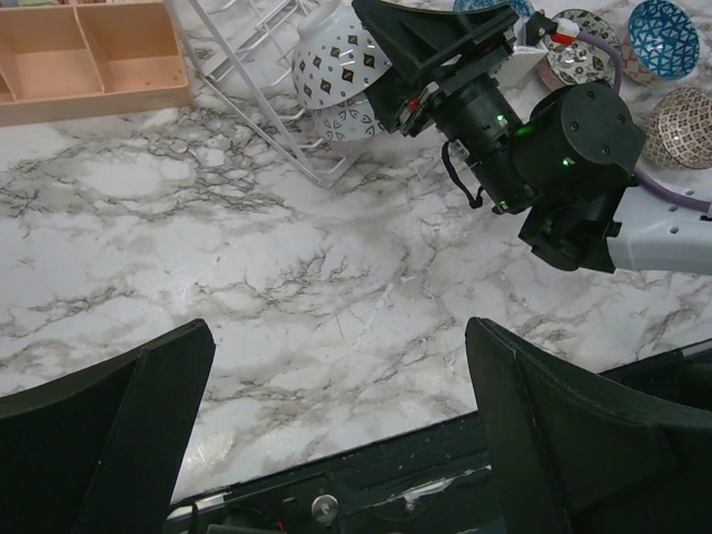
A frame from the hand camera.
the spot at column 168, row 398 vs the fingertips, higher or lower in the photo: Lower.
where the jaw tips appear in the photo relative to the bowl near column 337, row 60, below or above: Below.
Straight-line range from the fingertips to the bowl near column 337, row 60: 31 centimetres.
